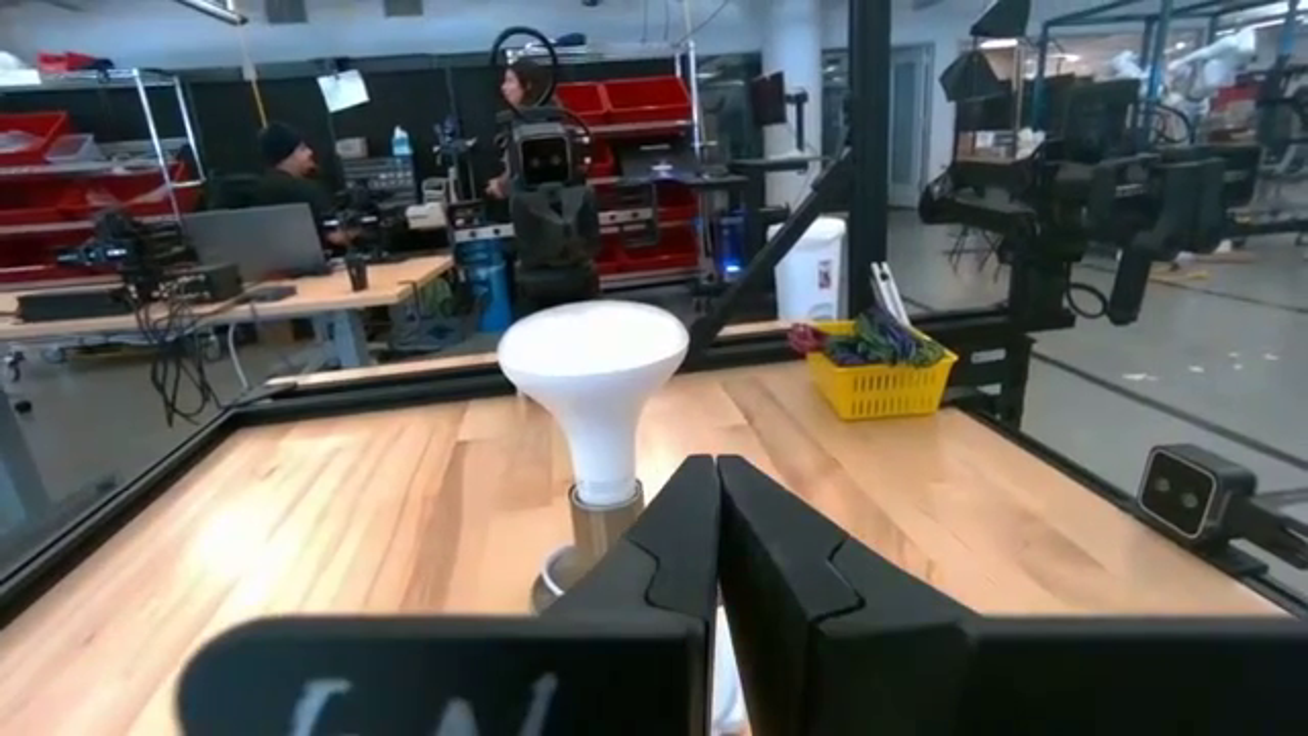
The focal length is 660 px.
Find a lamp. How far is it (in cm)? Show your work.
Position in the image: (593, 391)
Edge pixels: (498, 361), (640, 413)
Span in pixels = √((640 − 498)² + (413 − 361)²) = 151 px
Physical span ≈ 7.1 cm
Depth = focal length × physical span ÷ span in pixels = 660 × 7.1 ÷ 151 = 31.0 cm
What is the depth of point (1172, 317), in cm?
364.5
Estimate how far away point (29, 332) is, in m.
1.740
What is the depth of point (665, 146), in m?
3.989
